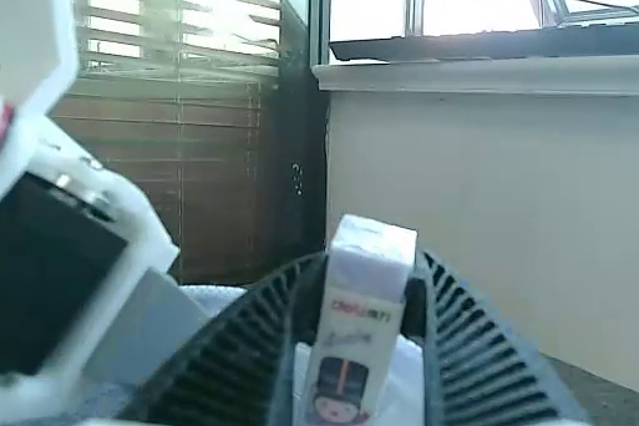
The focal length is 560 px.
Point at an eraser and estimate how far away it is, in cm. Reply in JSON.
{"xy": [356, 333], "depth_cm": 12.2}
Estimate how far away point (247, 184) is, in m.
0.74
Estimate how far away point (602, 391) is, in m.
0.46
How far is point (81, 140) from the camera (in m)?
0.62
